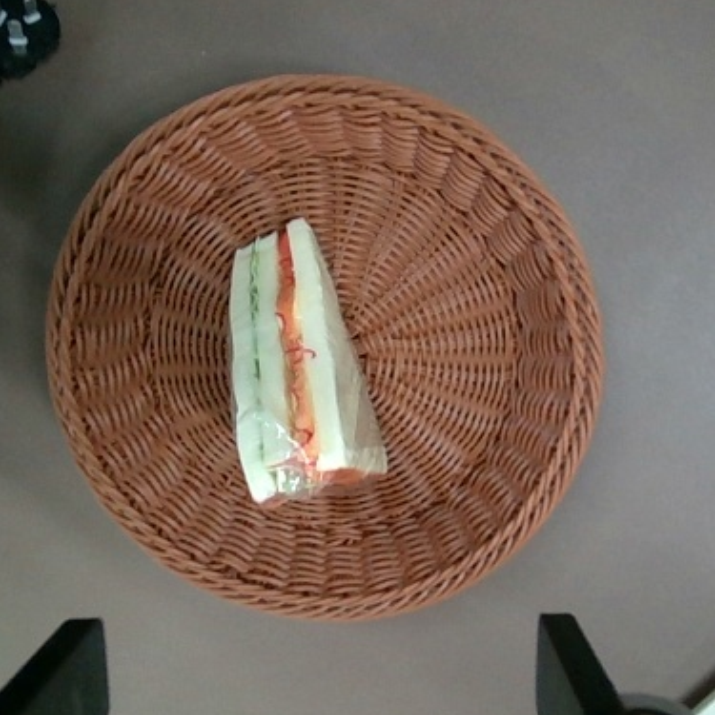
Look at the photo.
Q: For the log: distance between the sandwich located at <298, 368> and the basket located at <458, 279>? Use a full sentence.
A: The vector from the sandwich located at <298, 368> to the basket located at <458, 279> has a length of 0.117 m.
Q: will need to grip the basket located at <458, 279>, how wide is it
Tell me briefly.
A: The basket located at <458, 279> is approximately 0.289 m in width.
